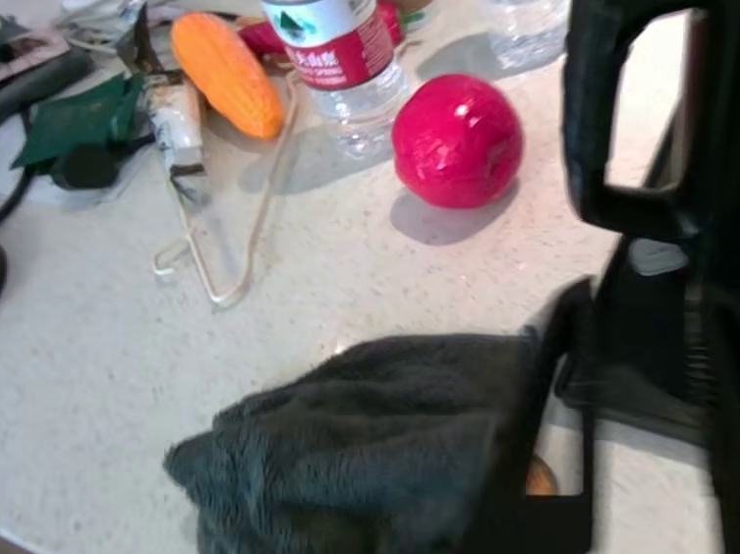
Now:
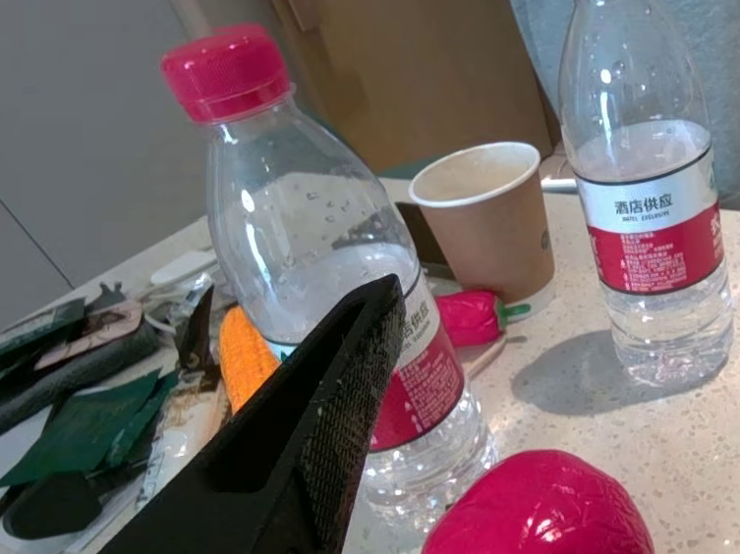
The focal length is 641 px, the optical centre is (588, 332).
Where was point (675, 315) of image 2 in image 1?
[530, 8]
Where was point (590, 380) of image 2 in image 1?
[473, 65]
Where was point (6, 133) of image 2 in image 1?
out of view
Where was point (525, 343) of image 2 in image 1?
[421, 45]
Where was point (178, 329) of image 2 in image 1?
[122, 42]
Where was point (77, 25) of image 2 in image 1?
out of view
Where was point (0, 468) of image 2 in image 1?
[4, 158]
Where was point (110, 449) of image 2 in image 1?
[111, 129]
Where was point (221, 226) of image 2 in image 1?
out of view
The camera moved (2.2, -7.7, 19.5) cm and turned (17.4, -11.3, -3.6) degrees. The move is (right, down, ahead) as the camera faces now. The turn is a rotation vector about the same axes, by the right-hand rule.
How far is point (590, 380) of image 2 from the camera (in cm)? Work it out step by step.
In image 1: (473, 65)
Lens distortion: small
Without the rotation = (473, 65) rotated by (-17.4, 11.3, 3.6) degrees = (615, 274)
Parallax in y = 274 - 380 = -106 px
Pixels from centre = 274 - 332 = -58 px
Depth = (focal length * move down - pixels from centre * move ahead) / parallax = (641 * (-7.7) - (-58) * 19.5) / (-106) = (-4935.7 - (-1131)) / (-106) = -3804.7 / (-106) = 35.9 cm
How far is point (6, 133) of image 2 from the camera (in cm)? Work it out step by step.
In image 1: out of view, so can't triangulate
Depth by eye: about 125.8 cm
